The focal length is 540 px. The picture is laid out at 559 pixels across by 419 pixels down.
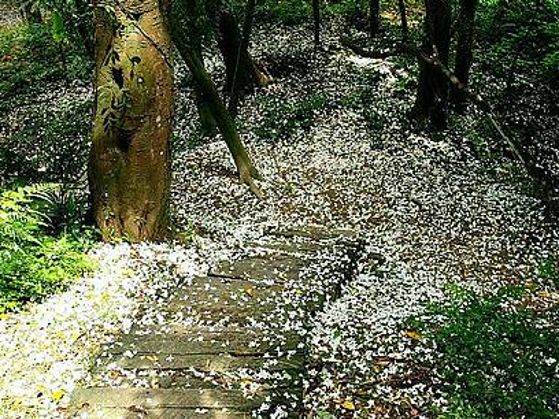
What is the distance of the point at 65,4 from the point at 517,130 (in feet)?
25.8

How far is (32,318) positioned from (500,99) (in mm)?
9583

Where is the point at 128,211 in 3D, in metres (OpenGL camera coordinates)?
(-1.56, -0.02, -5.68)

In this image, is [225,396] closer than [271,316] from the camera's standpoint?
Yes

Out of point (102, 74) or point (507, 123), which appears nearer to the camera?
point (102, 74)

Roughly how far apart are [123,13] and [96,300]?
106 inches

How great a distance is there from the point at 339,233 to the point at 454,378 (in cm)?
309

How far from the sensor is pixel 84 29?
8.65 meters

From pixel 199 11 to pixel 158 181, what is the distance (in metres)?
5.22

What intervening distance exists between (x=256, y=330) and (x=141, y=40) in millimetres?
3029

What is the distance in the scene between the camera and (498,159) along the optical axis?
9.07 m

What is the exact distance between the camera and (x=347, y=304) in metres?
5.32

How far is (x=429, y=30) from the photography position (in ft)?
29.1

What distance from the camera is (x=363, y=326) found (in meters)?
4.95

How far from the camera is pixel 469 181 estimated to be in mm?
8577

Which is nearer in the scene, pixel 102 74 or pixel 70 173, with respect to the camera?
pixel 102 74

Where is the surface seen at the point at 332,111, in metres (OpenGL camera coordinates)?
(1.10, 2.04, -11.06)

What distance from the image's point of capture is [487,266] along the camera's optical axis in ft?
22.1

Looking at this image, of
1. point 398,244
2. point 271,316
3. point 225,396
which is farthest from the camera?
point 398,244

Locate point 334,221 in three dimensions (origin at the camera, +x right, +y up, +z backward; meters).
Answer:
(0.83, -0.17, -7.98)

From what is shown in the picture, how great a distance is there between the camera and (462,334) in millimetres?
4739

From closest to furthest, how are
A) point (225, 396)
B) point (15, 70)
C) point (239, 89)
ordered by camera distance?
point (225, 396), point (239, 89), point (15, 70)

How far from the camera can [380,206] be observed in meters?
8.24
